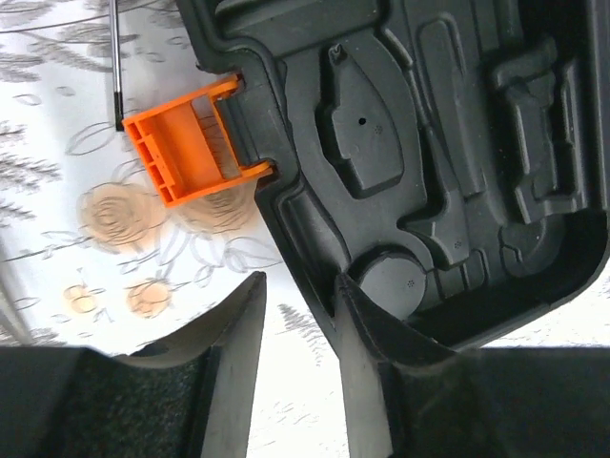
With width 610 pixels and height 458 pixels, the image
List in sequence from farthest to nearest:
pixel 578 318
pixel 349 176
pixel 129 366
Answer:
pixel 578 318, pixel 349 176, pixel 129 366

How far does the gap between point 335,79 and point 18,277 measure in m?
0.146

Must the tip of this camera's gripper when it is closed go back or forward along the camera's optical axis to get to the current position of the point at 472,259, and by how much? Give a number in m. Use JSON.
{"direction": "forward", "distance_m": 0.025}

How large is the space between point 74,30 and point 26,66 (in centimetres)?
2.1

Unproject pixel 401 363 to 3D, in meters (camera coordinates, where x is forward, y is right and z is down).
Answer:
(0.064, 0.016, 0.022)

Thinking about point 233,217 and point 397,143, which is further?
point 233,217

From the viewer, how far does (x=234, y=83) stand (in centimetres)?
11.4

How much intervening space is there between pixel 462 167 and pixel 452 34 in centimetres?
5.4

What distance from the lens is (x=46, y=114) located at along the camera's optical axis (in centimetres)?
13.5

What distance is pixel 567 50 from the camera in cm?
14.7

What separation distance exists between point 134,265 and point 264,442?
0.119 meters

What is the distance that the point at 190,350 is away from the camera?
2.92 inches

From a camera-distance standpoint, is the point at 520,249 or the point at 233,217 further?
the point at 520,249

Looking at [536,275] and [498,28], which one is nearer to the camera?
[498,28]

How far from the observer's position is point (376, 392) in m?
0.068

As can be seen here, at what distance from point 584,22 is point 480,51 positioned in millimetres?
36

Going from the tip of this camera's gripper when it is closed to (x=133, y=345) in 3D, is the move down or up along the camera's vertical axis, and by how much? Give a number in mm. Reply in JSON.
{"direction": "down", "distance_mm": 32}

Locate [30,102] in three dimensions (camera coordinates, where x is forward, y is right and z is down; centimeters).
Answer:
(13.3, -10.0, -4.8)

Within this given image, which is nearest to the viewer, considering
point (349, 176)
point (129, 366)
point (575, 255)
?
point (129, 366)

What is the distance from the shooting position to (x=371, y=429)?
7.4 centimetres

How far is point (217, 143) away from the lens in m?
0.148

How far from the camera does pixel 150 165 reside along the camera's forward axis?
13.6 cm

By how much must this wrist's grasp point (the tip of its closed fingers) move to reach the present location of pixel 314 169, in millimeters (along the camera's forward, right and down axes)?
(-15, 6, -42)

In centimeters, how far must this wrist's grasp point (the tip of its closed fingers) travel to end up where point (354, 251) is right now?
2.6

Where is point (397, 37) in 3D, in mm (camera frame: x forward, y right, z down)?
(140, 35, -75)

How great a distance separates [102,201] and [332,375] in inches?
5.49

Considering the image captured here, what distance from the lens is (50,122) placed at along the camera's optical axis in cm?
13.6
